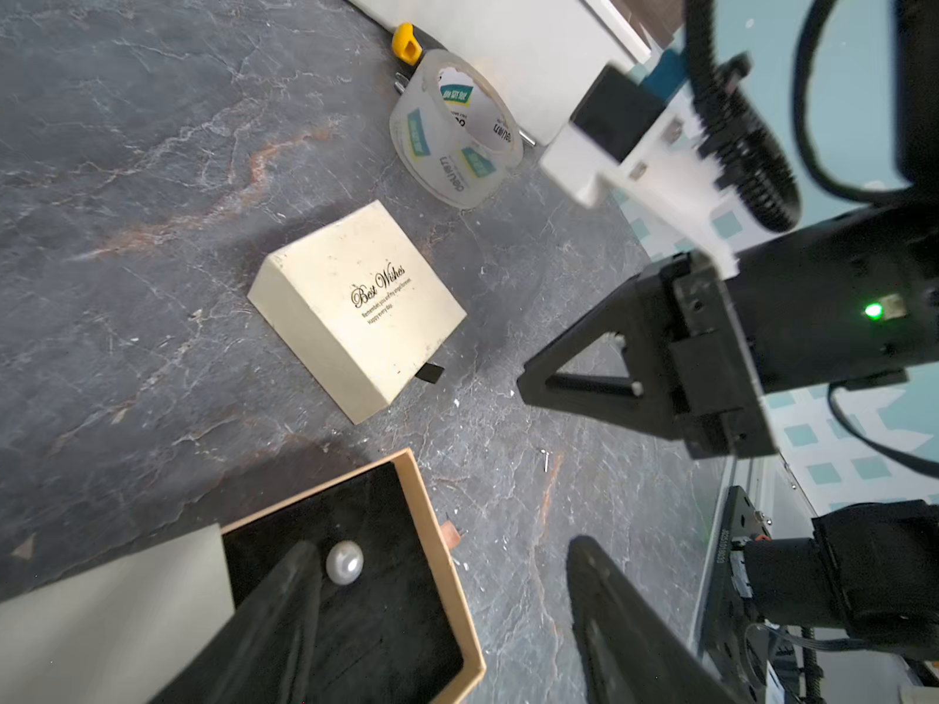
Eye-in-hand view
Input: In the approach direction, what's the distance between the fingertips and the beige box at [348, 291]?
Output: Approximately 11 centimetres
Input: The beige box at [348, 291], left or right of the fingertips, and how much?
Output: 4 centimetres to the left
